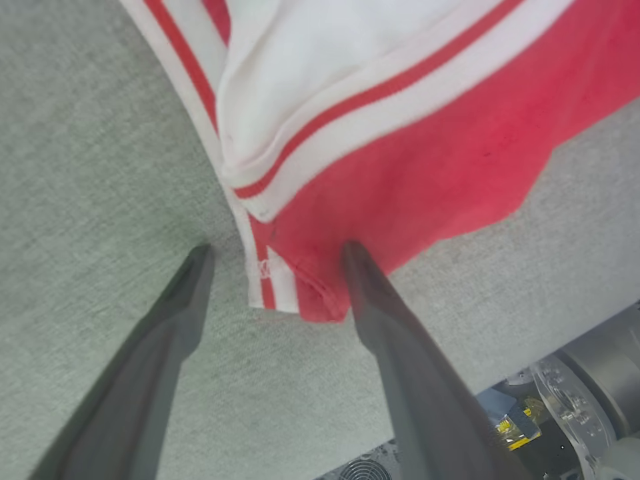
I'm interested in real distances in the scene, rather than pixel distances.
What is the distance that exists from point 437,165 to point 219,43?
7.0 cm

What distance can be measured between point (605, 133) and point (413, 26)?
8.2 centimetres

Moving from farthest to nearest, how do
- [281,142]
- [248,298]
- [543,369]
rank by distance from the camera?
1. [543,369]
2. [248,298]
3. [281,142]

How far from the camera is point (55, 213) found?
90mm

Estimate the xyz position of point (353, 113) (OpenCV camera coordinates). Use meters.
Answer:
(0.009, -0.034, 0.087)

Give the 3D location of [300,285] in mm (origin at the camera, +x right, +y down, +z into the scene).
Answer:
(-6, 15, 109)

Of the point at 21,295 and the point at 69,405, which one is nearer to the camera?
the point at 21,295

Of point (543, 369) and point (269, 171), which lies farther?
point (543, 369)

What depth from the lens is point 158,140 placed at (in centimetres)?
8.7

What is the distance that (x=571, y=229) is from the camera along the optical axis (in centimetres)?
13.0

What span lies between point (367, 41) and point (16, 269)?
124mm

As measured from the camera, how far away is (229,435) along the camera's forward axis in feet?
0.475

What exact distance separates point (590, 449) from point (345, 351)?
0.469 metres

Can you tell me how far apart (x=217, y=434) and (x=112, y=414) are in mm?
102

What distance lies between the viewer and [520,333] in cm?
15.7

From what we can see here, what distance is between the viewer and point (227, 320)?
0.379ft

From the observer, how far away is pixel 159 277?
10.4 centimetres

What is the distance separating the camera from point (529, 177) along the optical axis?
10.9 centimetres

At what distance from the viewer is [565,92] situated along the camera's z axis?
98mm

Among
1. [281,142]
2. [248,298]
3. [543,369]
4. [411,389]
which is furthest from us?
[543,369]

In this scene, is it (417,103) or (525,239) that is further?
(525,239)

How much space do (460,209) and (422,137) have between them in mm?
29

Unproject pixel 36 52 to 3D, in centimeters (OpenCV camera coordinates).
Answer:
(-7.2, -4.8, 7.3)
